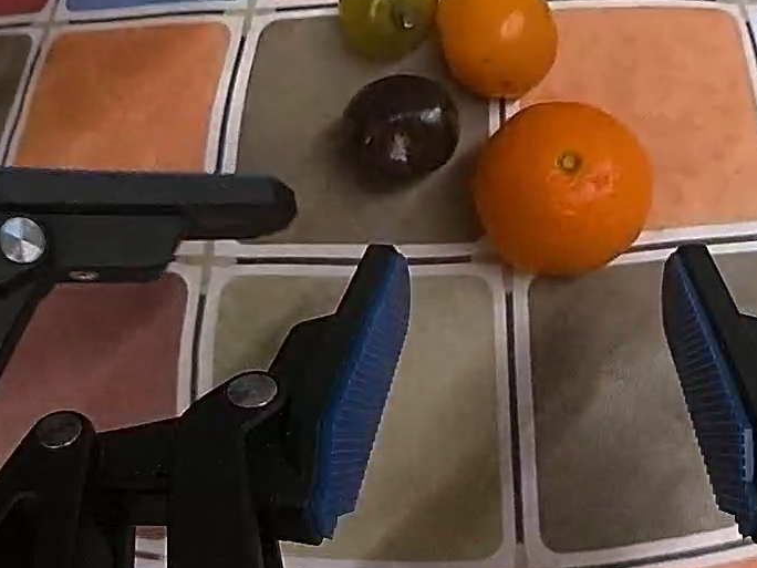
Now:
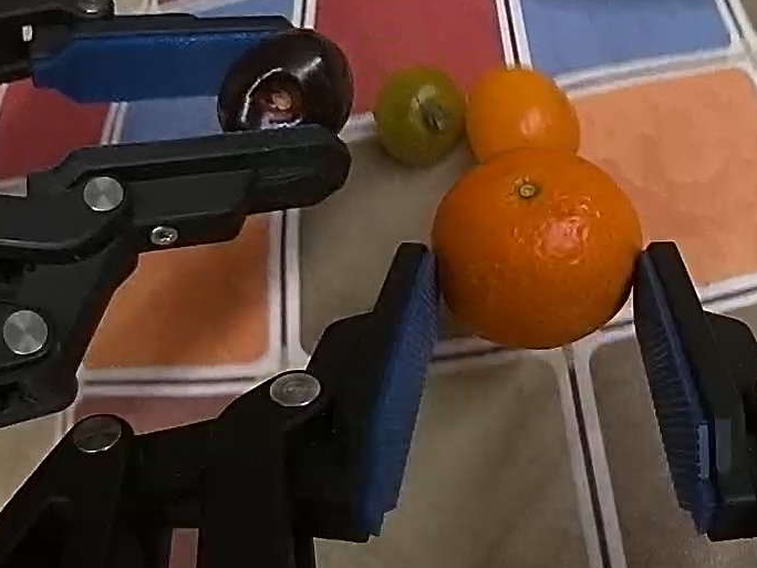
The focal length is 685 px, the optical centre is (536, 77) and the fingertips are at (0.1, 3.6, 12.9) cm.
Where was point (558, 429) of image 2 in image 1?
[486, 357]
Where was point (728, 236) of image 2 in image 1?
[689, 181]
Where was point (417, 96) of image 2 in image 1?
out of view
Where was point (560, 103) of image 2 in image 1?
[540, 12]
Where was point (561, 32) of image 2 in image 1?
out of view
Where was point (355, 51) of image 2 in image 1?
out of view
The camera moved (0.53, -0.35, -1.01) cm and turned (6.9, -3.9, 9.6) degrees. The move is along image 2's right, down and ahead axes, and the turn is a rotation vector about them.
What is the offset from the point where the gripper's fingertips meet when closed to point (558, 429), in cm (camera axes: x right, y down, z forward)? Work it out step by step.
In image 1: (486, 357)
Lens distortion: noticeable, but triangulation still works here
Corrected for the turn = (486, 357) rotated by (-6.9, 3.9, -9.6) degrees = (588, 459)
Shift in x = 588 - 558 = 30 px
Pixels from centre = 588 - 536 = 52 px
Depth = (focal length * move right - pixels from centre * move ahead) / shift = (685 * 0.53 - 52 * (-1.01)) / 30 = (363.05 - (-52.52)) / 30 = 415.57 / 30 = 13.9 cm
Right of the camera ≈ 0.5 cm
Down from the camera ≈ 7.9 cm
Offset = (right, down, depth) - fingertips = (0.5, 7.9, 13.9) - (0.1, 3.6, 12.9) = (0.4, 4.3, 1.0) cm
Between the fingers? no
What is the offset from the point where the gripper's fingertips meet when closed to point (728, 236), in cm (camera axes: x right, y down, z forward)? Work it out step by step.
In image 1: (689, 181)
Lens distortion: too large to triangulate
Depth ≈ 17.7 cm
Right of the camera ≈ 5.2 cm
Down from the camera ≈ 4.3 cm
Offset = (right, down, depth) - fingertips = (5.2, 4.3, 17.7) - (0.1, 3.6, 12.9) = (5.1, 0.7, 4.8) cm
Between the fingers? no
